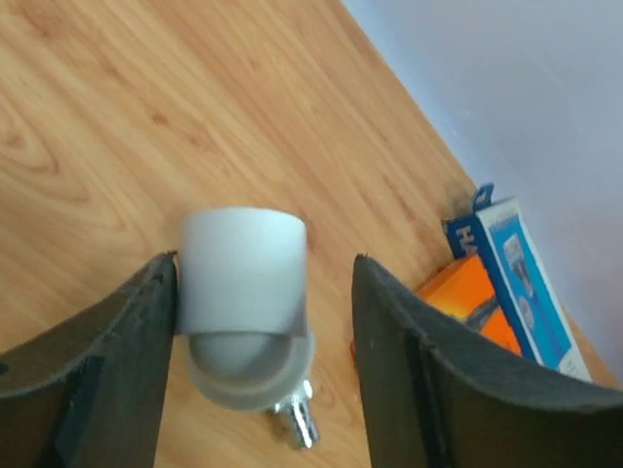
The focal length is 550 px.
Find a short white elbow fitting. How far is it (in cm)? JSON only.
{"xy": [242, 319], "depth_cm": 13.6}
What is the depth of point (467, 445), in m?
0.065
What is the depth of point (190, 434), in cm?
22.4
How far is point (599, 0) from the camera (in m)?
0.447
